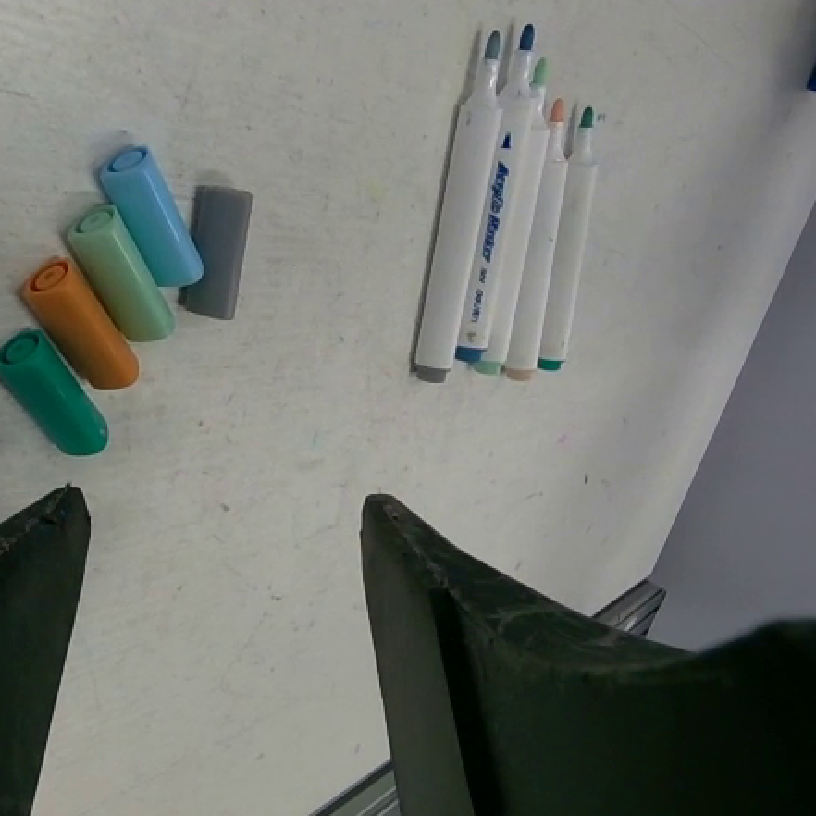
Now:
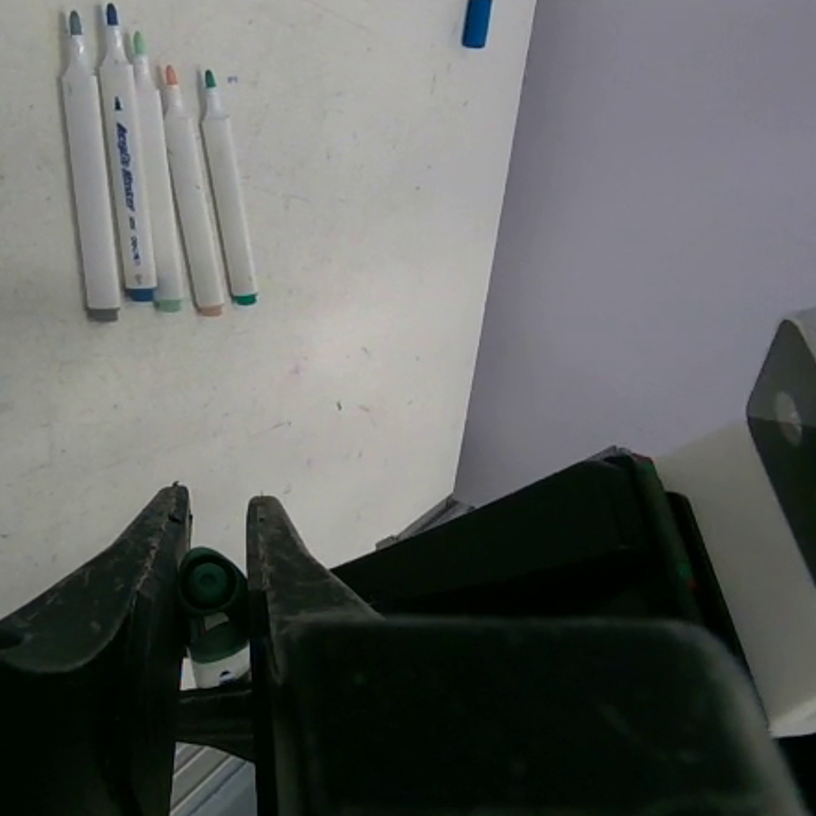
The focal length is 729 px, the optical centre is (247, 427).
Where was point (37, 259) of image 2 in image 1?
[384, 307]
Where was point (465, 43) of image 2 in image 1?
[811, 85]
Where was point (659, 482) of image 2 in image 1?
moved
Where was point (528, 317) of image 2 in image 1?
[783, 398]
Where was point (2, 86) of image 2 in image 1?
[406, 111]
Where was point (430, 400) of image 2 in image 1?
[661, 477]
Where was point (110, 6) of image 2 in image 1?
[528, 28]
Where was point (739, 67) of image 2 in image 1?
out of view
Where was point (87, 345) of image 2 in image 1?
[401, 402]
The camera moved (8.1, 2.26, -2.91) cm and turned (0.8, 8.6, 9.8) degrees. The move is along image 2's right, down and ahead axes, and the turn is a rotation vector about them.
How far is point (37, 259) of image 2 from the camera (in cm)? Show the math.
Same point in image 1: (384, 307)
Lens distortion: small
Corrected for the turn = (384, 307) rotated by (-0.8, -8.6, -9.8) degrees = (252, 307)
Shift in x = 252 - 37 = 215 px
Pixels from centre = 252 - 247 = 5 px
Depth = (focal length * move right - pixels from centre * move ahead) / shift = (729 * 8.1 - 5 * (-2.91)) / 215 = (5904.9 - (-14.55)) / 215 = 5919.45 / 215 = 27.5 cm
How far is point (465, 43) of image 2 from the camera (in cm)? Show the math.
Same point in image 1: (811, 85)
Lens distortion: too large to triangulate
Depth ≈ 51.7 cm
